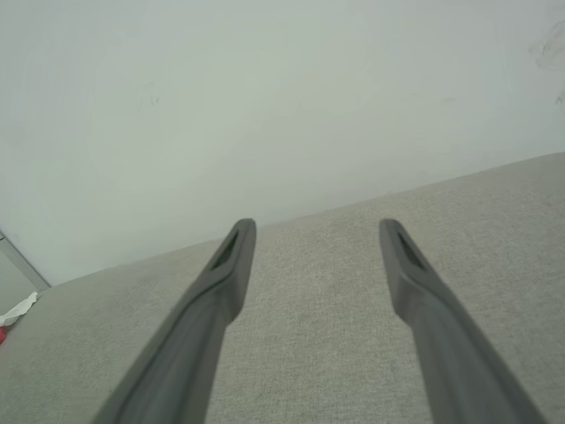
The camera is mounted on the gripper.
**How far off is the spot at (240,354) from whoever took this picture? Roughly is fine.**
about 0.29 m

**Which of the spot at (60,299) and the spot at (155,209) is the camera farther from?**
the spot at (155,209)

**Are the camera and the spot at (509,47) separated by more than 0.2 m? Return a boolean.**
true

**Can you see whether the spot at (54,417) or the spot at (246,42) is farther from the camera?**
the spot at (246,42)

**In this image, is the spot at (241,235) over 0.2 m away from the camera? Return a boolean.**
false

**How far is the spot at (155,209) to the spot at (246,42)? Roughly is fine.**
about 0.45 m

